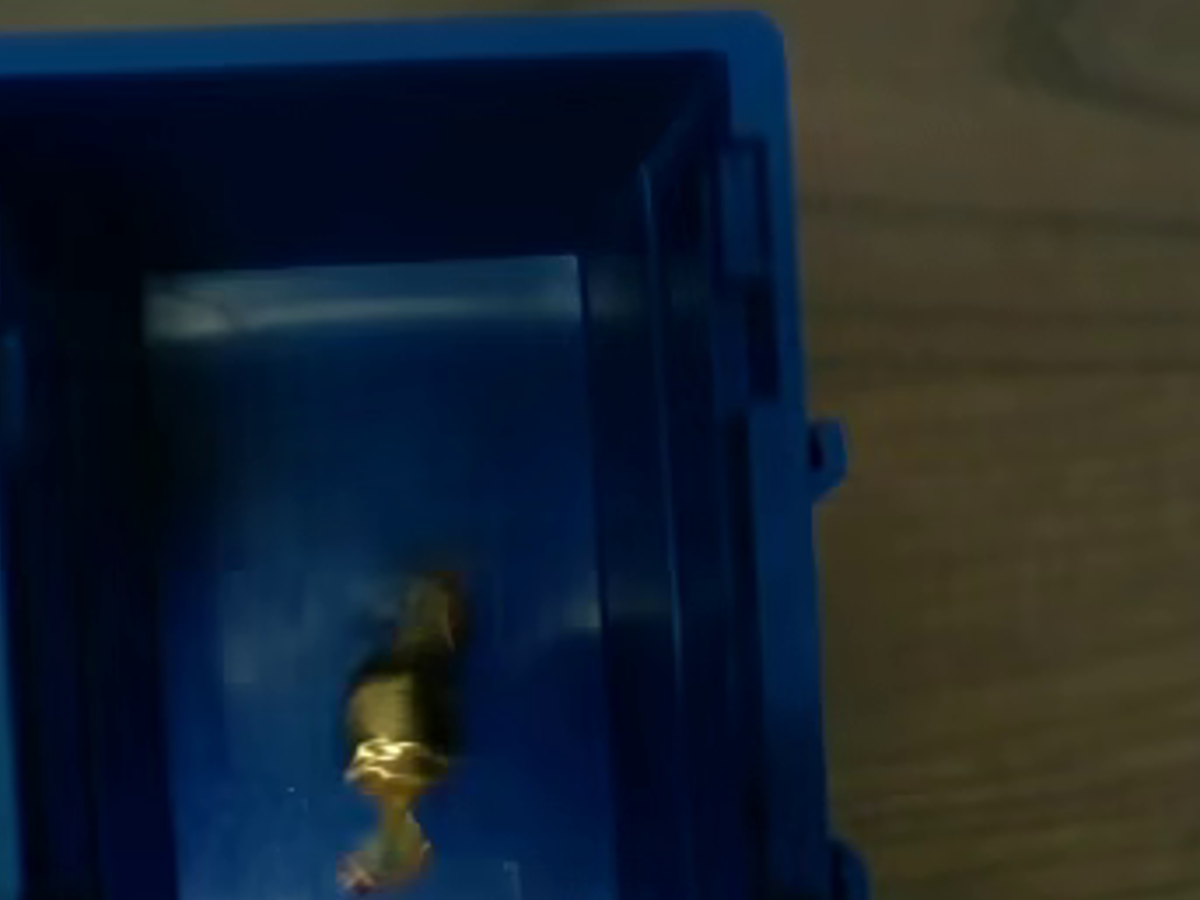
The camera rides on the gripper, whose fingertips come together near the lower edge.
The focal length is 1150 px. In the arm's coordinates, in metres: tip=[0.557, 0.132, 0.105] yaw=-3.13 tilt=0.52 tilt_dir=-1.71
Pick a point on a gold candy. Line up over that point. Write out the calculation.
Gold candy: pixel (404, 730)
Where the gripper would land: (400, 727)
Offset right in the picture ~ 0.001 m
Offset up in the picture ~ -0.001 m
Picture right, in the arm's axes = (cos(yaw), sin(yaw)) = (cos(-3.13), sin(-3.13)) = (-1.000, -0.012)
Picture up, in the arm's axes = (-sin(yaw), cos(yaw)) = (0.012, -1.000)
Move = offset right * picture right + offset up * picture up = 0.001 * (-1.000, -0.012) + (-0.001) * (0.012, -1.000) = (-0.001, 0.001) m
New position = tip + move = (0.557, 0.132) + (-0.001, 0.001) = (0.556, 0.133) m
Length of the move = sqrt((-0.001)**2 + 0.001**2) = 0.001 m
Lined up before the move (within 0.02 m)? 0.001 < 0.02, so yes
